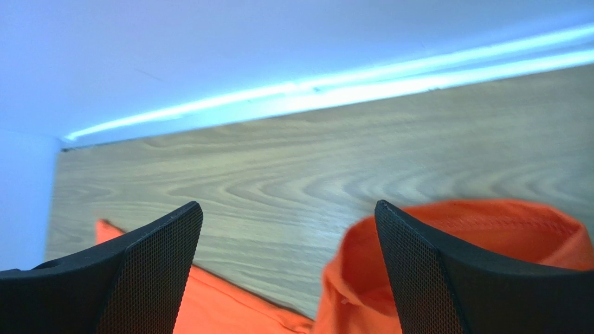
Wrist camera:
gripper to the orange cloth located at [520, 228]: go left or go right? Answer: Right.
